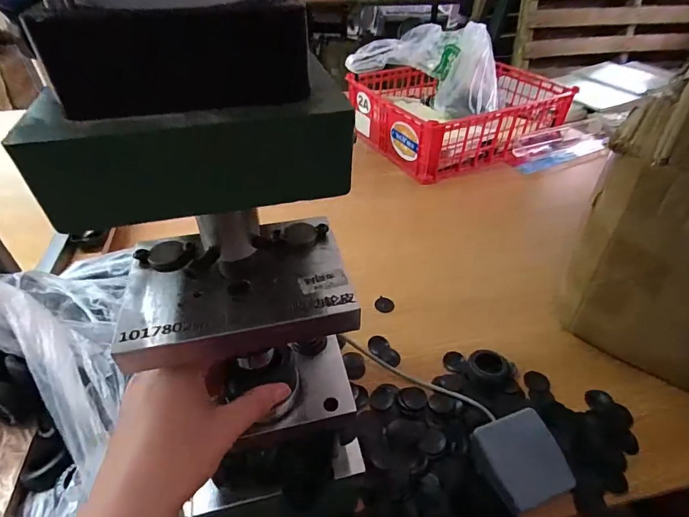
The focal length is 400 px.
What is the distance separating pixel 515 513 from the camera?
38.8 cm

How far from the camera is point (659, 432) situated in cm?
46.0

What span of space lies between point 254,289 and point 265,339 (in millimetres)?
31

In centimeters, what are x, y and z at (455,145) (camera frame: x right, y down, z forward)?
(23.1, -23.3, 83.7)

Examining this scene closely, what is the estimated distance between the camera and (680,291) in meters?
0.71

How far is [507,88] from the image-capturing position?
41.18 inches

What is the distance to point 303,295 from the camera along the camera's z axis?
0.804 ft

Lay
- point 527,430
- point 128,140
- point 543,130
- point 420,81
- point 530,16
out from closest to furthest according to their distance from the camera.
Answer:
point 128,140, point 527,430, point 543,130, point 420,81, point 530,16

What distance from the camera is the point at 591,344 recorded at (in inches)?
20.73

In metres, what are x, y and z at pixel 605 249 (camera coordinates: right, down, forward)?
(0.308, -0.010, 0.478)

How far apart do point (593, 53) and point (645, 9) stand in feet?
0.84

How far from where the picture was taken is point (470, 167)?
0.89 metres

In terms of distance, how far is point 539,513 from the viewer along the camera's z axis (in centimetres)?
39.4

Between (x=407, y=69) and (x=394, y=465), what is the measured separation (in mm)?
936

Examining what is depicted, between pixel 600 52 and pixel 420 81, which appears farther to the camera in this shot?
pixel 600 52

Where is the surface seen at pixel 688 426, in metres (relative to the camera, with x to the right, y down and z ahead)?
(0.385, 0.188, 0.453)

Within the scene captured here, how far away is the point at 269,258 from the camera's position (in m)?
0.26

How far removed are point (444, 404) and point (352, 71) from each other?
81.8cm

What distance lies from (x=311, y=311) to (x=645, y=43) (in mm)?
2184

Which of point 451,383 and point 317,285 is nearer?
point 317,285

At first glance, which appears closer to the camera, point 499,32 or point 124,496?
point 124,496

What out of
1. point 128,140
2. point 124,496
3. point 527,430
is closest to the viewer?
point 128,140

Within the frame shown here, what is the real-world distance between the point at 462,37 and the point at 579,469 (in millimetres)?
894
